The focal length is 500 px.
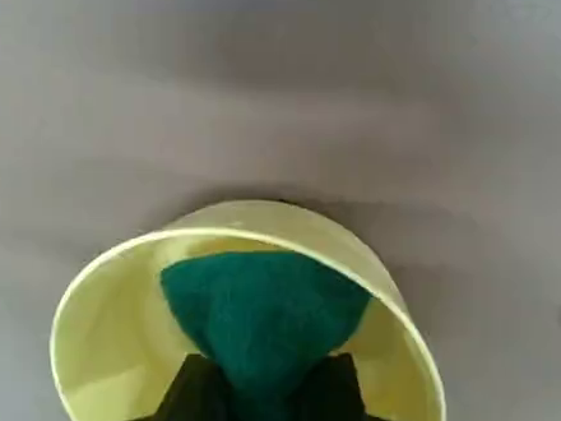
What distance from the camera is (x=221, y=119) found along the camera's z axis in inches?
6.23

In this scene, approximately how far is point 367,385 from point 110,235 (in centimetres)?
10.9

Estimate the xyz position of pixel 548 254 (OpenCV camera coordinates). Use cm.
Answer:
(8.8, 1.4, 15.6)

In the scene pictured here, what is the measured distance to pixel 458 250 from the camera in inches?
6.36

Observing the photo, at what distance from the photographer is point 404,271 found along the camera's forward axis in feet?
0.553

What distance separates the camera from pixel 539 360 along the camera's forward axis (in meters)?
0.173

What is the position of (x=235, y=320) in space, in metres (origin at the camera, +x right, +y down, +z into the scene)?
(-0.012, 0.028, 0.126)

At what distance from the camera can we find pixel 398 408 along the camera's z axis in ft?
0.523

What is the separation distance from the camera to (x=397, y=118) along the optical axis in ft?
0.484

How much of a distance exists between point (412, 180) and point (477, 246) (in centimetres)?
3.2

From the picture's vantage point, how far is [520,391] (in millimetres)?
180

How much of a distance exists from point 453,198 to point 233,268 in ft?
0.242

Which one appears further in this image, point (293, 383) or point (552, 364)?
point (552, 364)

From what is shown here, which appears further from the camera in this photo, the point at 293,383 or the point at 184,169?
the point at 184,169

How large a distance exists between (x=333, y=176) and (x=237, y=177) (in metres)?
0.032

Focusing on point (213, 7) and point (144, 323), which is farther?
point (144, 323)

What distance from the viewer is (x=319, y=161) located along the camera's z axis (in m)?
0.158

